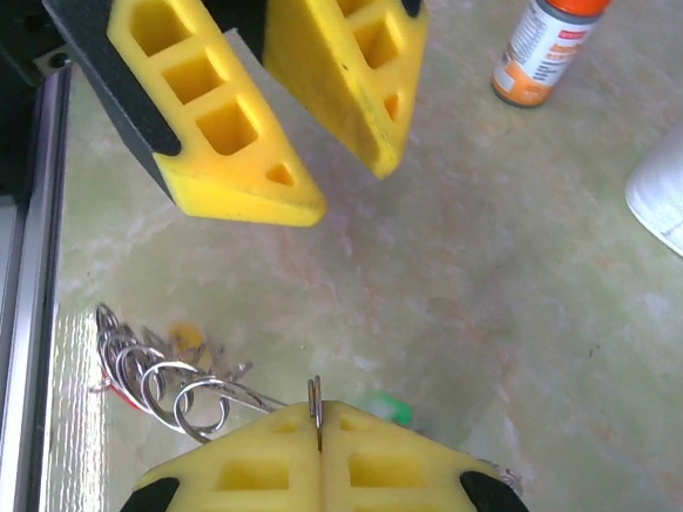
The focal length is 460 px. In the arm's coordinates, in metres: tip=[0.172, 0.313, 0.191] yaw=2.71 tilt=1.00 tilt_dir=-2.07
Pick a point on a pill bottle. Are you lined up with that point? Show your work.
Pill bottle: pixel (569, 1)
Going straight down, the gripper lands at: (287, 492)
Error right in the image ~ 0.193 m
Error up in the image ~ 0.297 m
Image right, in the arm's axes = (cos(yaw), sin(yaw)) = (cos(2.71), sin(2.71)) = (-0.908, 0.418)
Image up, in the arm's axes = (-sin(yaw), cos(yaw)) = (-0.418, -0.908)
Move = error right * image right + error up * image up = 0.193 * (-0.908, 0.418) + 0.297 * (-0.418, -0.908) = (-0.299, -0.189) m
Goal = tip + move = (0.172, 0.313) + (-0.299, -0.189) = (-0.127, 0.124) m
Length of the move = sqrt((-0.299)**2 + (-0.189)**2) = 0.354 m
Lined up (within 0.02 m)? 0.354 >= 0.02, so no
